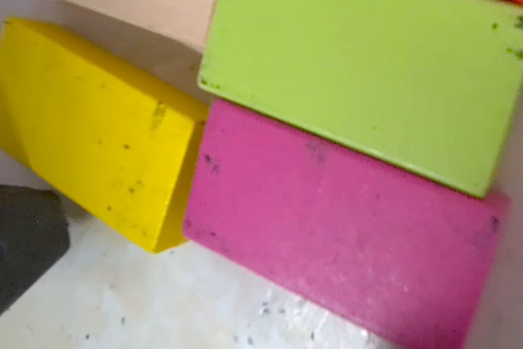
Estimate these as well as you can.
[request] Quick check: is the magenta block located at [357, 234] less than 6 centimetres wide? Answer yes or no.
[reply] Yes
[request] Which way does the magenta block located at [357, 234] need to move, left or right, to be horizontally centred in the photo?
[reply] left
